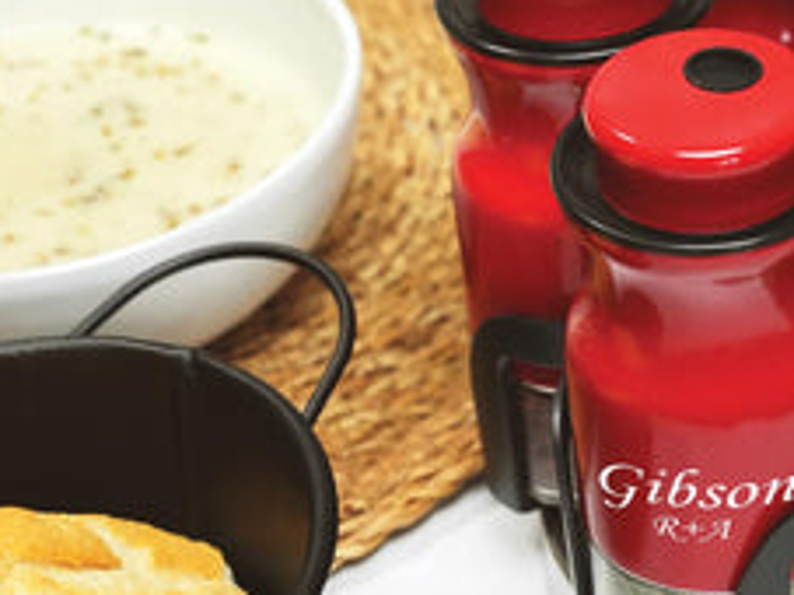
How far are the point at 501,71 and the red spice jar near 711,358 from each other? Report lengths in m.
Answer:
0.073 meters.
please estimate depth for the black pot handle near 250,253
Report lengths in m.
Answer:
0.618 meters.
Camera-to-red spice jar near 711,358 range? Report lengths in m.
Answer:
0.556 meters.
